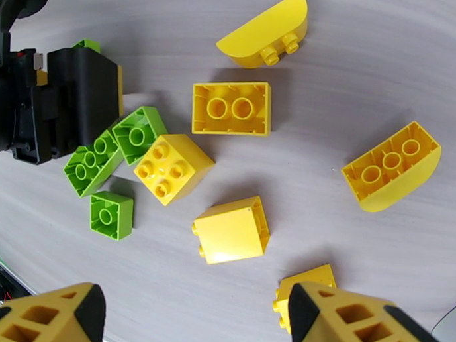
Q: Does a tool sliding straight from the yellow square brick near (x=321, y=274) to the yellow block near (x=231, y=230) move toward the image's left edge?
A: yes
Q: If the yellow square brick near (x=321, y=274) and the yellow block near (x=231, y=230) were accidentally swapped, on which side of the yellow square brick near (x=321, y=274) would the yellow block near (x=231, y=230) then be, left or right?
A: right
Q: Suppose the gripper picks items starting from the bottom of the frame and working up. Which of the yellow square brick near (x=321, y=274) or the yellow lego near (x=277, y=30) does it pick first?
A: the yellow square brick
